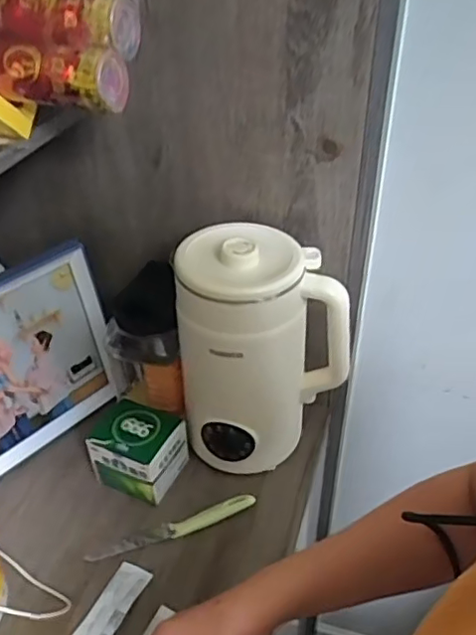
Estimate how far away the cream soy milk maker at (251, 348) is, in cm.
67.2
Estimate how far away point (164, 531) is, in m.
0.651
